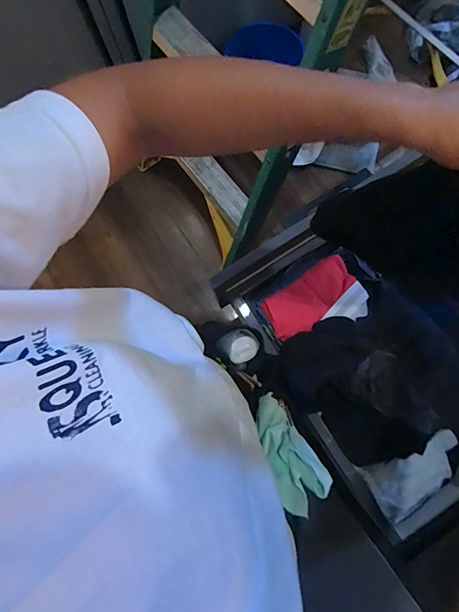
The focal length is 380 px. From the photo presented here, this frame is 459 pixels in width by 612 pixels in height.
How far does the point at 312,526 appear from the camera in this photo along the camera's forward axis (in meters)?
0.668

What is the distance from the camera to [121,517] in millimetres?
218

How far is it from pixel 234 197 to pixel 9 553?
999 millimetres

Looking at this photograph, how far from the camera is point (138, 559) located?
0.212 metres

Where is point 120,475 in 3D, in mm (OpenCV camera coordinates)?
(-63, 93, 232)

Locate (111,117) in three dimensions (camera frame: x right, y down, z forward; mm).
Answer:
(-81, -131, 240)

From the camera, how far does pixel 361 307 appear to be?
0.667 meters

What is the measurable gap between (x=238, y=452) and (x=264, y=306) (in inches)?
14.96

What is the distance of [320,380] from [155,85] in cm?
50.3

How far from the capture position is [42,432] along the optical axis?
0.660ft

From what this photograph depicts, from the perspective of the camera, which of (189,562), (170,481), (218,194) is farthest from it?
(218,194)

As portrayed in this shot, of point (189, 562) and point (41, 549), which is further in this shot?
point (189, 562)

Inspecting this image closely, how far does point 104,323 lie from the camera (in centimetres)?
30.3

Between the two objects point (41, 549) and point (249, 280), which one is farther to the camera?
point (249, 280)

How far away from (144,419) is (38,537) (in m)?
0.095

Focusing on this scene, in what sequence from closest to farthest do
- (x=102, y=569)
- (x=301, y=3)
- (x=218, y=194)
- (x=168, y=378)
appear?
(x=102, y=569) < (x=168, y=378) < (x=301, y=3) < (x=218, y=194)

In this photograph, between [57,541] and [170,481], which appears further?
[170,481]

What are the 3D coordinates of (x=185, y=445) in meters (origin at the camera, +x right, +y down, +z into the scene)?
(-0.032, 0.093, 0.281)

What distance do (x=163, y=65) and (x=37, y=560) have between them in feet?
0.906

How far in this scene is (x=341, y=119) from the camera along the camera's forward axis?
24.0cm

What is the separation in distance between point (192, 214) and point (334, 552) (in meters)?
1.086

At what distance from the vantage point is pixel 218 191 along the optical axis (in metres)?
1.063

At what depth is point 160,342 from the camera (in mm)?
361
